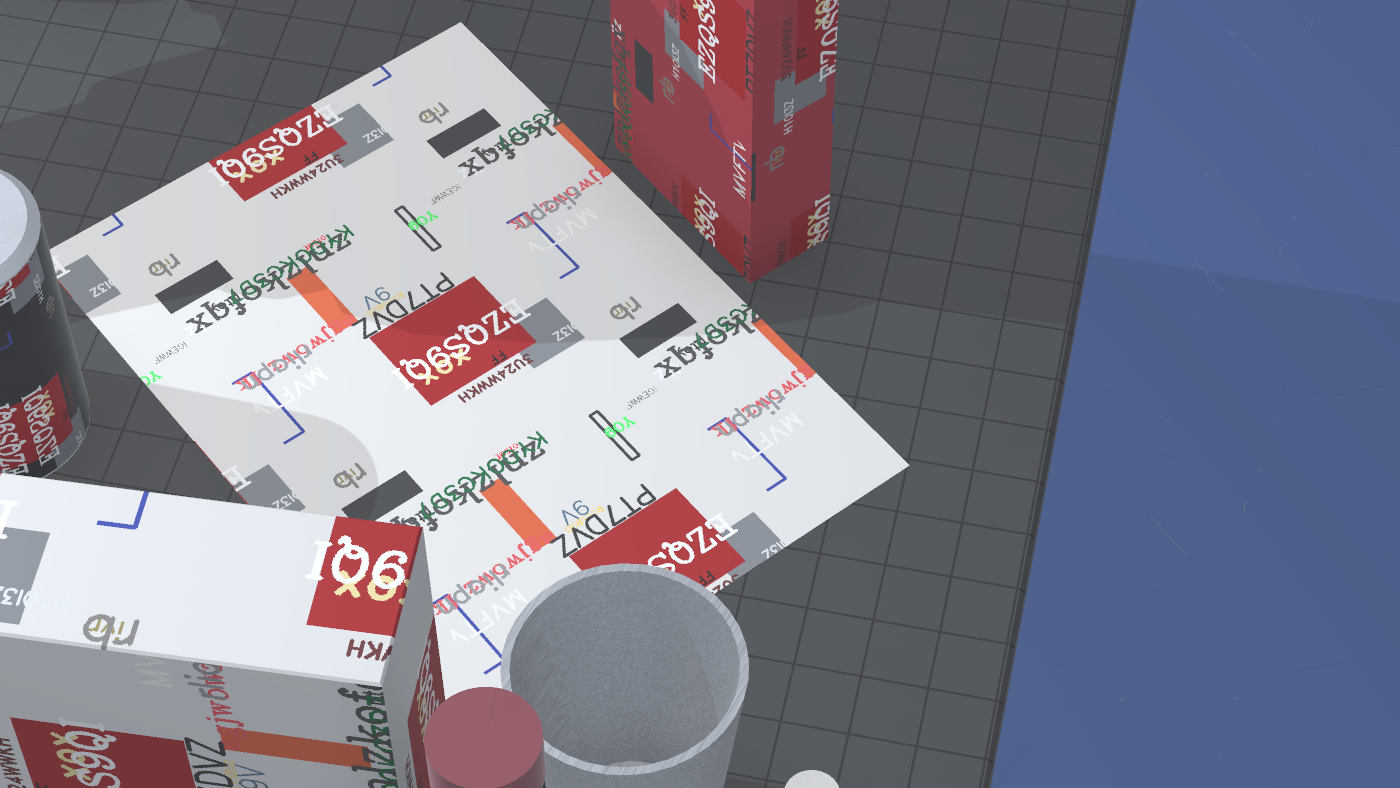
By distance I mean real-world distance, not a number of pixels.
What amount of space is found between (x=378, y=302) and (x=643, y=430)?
12.4 cm

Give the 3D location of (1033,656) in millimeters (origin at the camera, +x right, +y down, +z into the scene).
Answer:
(218, 171, 2077)

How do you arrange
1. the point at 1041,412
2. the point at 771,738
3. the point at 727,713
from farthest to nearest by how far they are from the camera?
the point at 1041,412 → the point at 771,738 → the point at 727,713

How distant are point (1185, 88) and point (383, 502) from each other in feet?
4.23

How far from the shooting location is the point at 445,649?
1172 millimetres

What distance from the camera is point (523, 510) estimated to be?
3.967 feet

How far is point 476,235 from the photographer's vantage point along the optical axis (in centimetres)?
129.1

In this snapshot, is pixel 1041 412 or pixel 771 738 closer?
pixel 771 738

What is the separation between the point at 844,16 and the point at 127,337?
337 mm

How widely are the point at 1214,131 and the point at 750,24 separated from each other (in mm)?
1249

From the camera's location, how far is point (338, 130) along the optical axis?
1325 millimetres

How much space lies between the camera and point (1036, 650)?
6.824 ft

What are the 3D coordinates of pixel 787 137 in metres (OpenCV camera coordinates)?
(0.034, -0.098, 1.220)

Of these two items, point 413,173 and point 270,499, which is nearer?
point 270,499

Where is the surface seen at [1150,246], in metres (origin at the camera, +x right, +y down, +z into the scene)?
(0.324, -0.106, 2.285)

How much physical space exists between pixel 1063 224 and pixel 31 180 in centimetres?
42.4

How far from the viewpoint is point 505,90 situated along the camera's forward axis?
52.70 inches

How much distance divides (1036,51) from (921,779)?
0.36 meters

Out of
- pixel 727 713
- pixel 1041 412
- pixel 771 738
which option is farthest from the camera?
pixel 1041 412

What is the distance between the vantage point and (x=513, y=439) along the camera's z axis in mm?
1229

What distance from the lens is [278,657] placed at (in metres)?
0.84

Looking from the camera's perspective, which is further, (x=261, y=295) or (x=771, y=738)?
(x=261, y=295)

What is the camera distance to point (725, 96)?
1.21 metres
